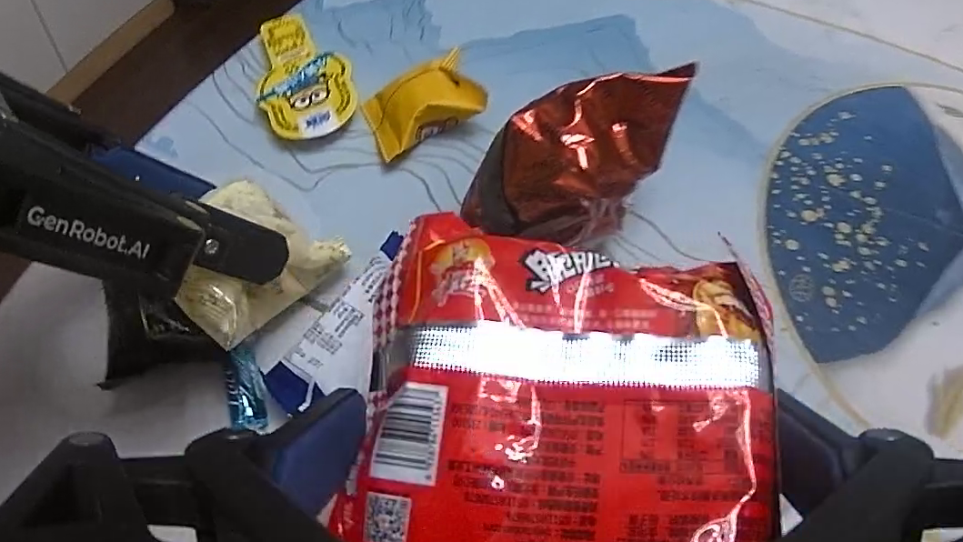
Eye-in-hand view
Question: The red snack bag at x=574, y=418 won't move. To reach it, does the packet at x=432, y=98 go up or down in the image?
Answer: Down

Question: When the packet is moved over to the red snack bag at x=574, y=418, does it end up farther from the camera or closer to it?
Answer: Closer

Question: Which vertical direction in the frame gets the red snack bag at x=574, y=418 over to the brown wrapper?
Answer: Up

